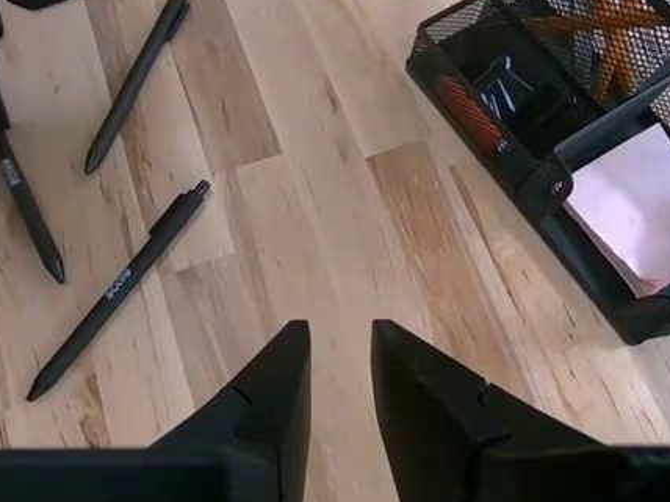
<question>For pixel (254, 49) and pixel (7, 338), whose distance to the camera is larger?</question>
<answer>Pixel (254, 49)</answer>
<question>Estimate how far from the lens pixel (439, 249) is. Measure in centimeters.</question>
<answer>28.4 centimetres</answer>
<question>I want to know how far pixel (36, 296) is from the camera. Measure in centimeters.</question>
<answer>25.9 centimetres</answer>
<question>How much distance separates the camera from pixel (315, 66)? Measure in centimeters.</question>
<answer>31.4 centimetres</answer>
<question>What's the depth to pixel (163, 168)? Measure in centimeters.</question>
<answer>28.7 centimetres</answer>
